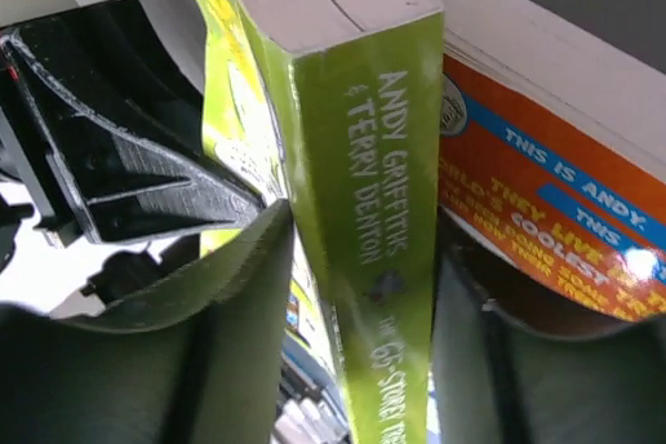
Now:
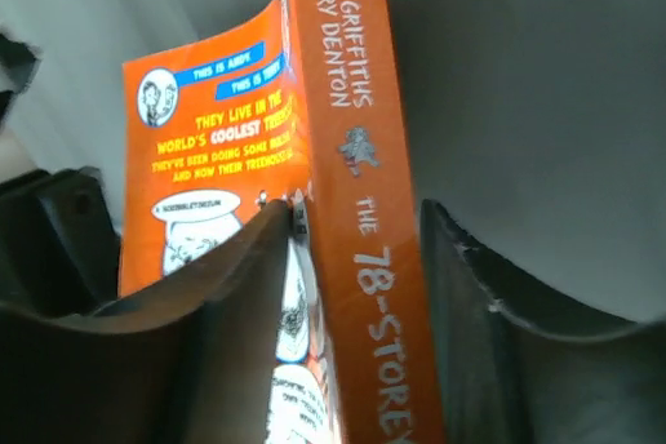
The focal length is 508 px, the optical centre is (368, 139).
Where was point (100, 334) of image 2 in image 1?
on the gripper
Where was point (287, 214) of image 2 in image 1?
on the gripper
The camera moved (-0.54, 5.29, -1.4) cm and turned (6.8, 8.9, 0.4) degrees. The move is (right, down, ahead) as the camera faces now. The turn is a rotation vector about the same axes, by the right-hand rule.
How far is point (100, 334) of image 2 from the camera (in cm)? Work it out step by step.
Same point in image 1: it moves with the camera, so can't triangulate
Depth by eye ≈ 4.2 cm
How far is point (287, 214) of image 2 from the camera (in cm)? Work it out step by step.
Same point in image 1: it moves with the camera, so can't triangulate
Depth by eye ≈ 13.6 cm
